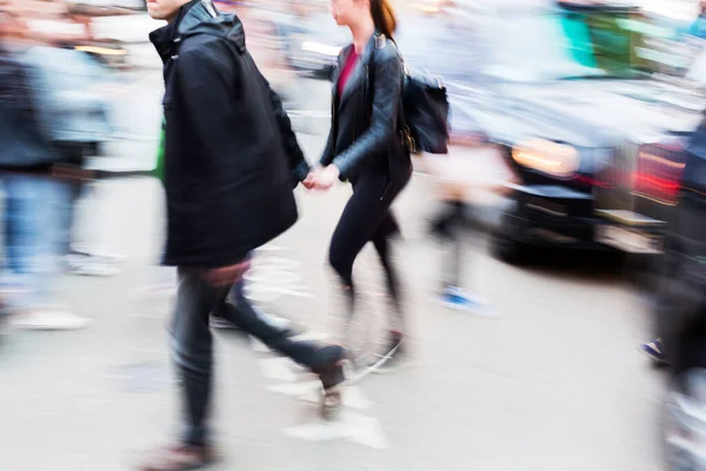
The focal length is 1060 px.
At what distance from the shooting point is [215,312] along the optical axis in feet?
13.5

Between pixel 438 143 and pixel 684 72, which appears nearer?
pixel 438 143

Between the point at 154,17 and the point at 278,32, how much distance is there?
805 centimetres

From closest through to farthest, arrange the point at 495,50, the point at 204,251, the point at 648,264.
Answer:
the point at 204,251 < the point at 648,264 < the point at 495,50

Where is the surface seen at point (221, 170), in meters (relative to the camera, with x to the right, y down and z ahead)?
(-0.44, -0.22, 3.57)

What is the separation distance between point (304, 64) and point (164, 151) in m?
12.5

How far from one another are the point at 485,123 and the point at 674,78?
1865 mm

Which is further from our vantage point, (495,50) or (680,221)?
(495,50)

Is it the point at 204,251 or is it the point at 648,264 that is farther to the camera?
the point at 648,264

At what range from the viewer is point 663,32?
8836 mm

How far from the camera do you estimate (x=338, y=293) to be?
17.1ft

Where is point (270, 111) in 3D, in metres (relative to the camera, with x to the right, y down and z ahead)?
(-0.31, -0.46, 3.90)

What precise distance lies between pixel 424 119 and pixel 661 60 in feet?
14.1

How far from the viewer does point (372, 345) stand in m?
5.29

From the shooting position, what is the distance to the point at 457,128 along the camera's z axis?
7148 mm

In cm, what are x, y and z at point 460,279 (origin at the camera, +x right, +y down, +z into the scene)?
(65, 27, 639)

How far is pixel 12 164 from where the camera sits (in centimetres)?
531

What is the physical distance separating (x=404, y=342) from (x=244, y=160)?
1.92 m

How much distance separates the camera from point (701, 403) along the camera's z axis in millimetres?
3590

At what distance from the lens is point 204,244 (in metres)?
3.61

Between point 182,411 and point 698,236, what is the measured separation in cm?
193

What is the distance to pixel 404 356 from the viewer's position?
5.28 m

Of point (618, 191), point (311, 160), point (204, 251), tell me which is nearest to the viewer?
point (204, 251)
